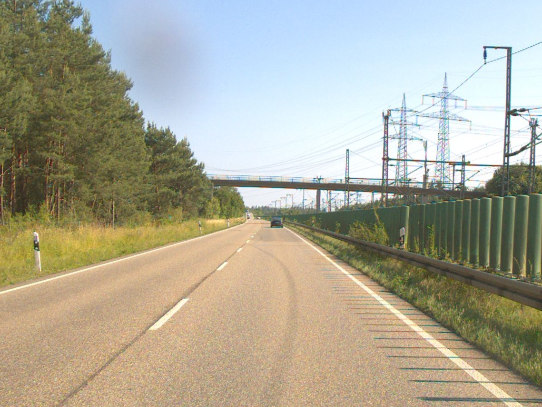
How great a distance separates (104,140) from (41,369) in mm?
33905

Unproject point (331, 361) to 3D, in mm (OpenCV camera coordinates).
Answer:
(664, 1640, 8321)

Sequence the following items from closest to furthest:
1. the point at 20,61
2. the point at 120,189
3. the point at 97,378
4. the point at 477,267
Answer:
the point at 97,378 < the point at 477,267 < the point at 20,61 < the point at 120,189

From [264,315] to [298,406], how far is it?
19.3ft

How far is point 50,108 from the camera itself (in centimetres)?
3901

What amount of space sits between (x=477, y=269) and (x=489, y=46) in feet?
105

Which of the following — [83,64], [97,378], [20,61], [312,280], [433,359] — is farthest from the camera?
[83,64]

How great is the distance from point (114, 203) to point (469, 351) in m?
51.0

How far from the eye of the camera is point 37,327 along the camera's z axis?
1072cm

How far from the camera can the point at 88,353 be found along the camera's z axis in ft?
28.7

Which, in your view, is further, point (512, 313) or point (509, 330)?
point (512, 313)

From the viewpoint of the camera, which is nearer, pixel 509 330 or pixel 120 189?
pixel 509 330

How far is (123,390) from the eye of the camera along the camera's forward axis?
22.4 feet

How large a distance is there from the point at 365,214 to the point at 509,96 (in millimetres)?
15369

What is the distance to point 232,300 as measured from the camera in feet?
47.1

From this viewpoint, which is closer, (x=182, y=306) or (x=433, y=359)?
(x=433, y=359)

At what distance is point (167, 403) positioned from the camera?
6.31 meters

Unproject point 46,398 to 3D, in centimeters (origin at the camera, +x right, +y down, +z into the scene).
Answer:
(-189, 156, 652)

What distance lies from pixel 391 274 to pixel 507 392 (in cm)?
1193

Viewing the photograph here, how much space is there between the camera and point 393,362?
27.1ft

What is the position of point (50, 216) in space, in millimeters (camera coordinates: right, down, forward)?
(-10314, 583, 36344)

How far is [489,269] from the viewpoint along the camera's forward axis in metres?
13.5

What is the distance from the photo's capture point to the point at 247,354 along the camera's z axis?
340 inches
